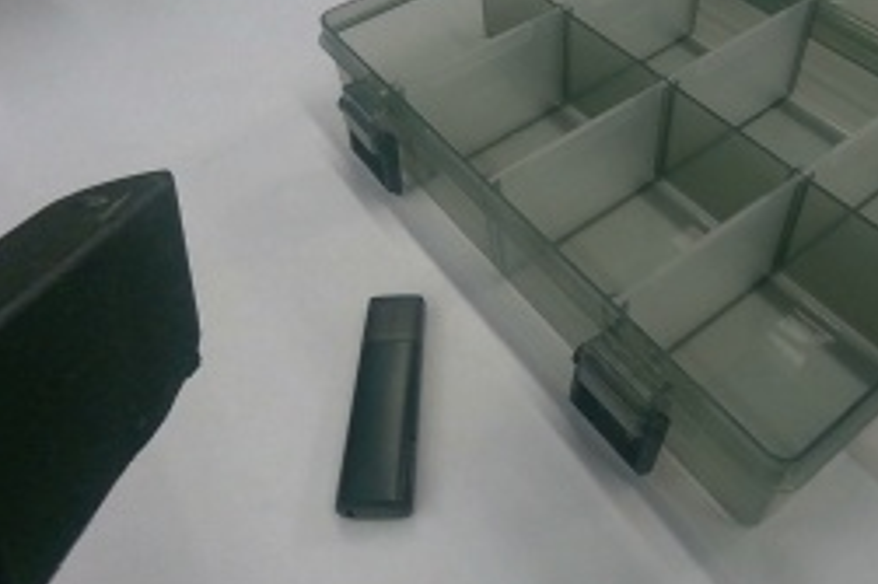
(1) I need the smoky compartment box seen at (680, 194) at the small black USB stick seen at (383, 403). Do I move it left or right in the picture?
Solution: left
(2) Which way, up or down in the image, would the smoky compartment box seen at (680, 194) have to slide to end up at the small black USB stick seen at (383, 403)?
Solution: down
(3) The gripper's maximum opening is 3 cm. Is the small black USB stick seen at (383, 403) narrow enough to go between the fingers?
Solution: yes
